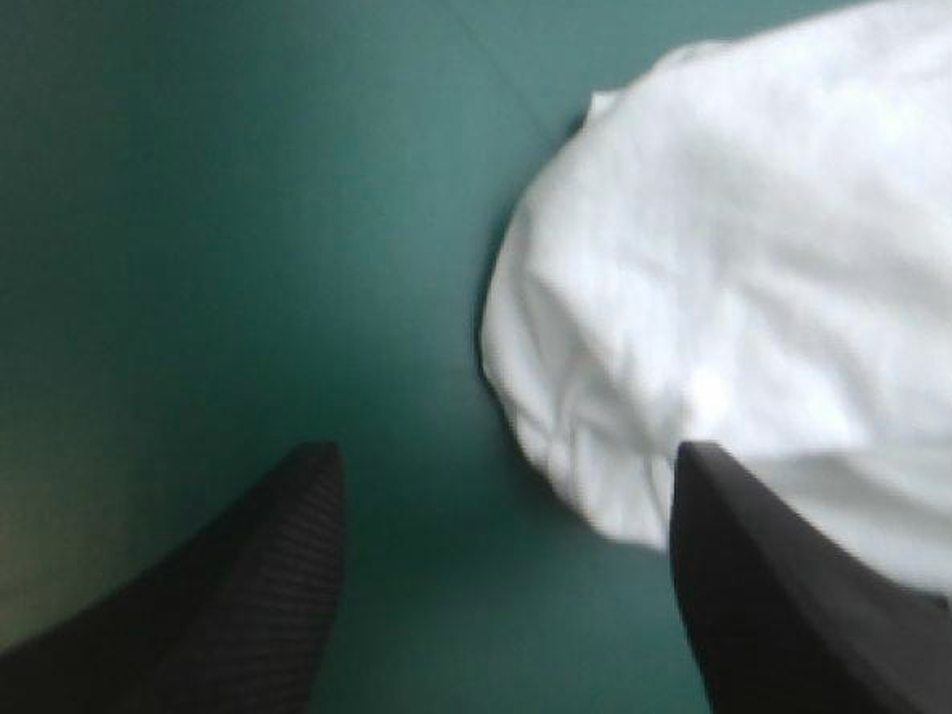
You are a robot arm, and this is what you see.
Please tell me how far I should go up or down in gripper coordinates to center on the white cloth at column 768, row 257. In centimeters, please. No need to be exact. 2 centimeters up
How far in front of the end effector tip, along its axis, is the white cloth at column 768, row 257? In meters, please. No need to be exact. 0.05 meters
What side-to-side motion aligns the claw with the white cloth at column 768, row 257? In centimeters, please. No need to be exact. 5 centimeters to the right
